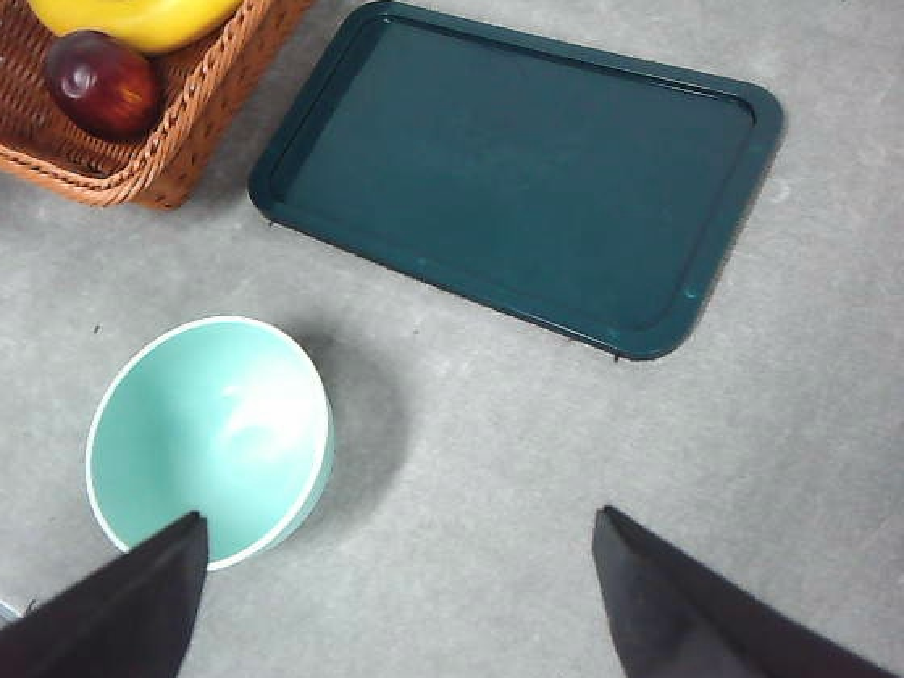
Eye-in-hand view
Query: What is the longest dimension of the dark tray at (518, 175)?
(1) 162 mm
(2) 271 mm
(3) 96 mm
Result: 2
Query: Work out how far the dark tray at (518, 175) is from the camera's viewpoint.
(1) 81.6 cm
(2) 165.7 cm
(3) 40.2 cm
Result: 3
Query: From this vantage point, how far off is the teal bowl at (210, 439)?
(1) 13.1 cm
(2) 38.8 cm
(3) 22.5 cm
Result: 2
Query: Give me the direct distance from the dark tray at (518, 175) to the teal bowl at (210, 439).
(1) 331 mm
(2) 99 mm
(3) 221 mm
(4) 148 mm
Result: 3
